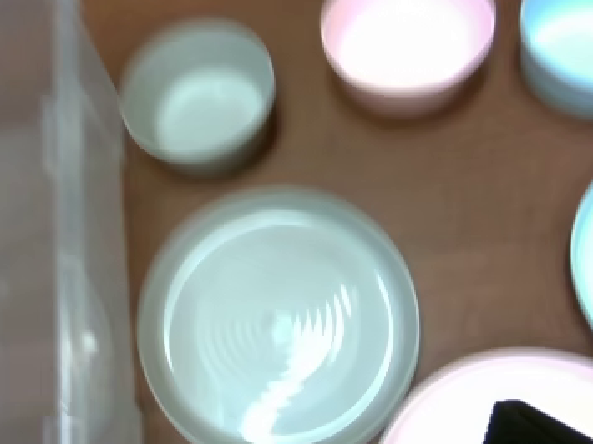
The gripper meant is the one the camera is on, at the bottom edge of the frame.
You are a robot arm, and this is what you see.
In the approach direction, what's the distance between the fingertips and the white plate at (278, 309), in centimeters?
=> 25.1 centimeters
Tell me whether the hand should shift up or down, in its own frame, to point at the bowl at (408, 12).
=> Up
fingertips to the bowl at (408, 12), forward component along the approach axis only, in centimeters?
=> 39.2 centimeters
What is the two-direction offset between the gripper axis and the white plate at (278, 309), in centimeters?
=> Right 3.9 centimeters; down 13.5 centimeters
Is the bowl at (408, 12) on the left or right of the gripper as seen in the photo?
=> Right
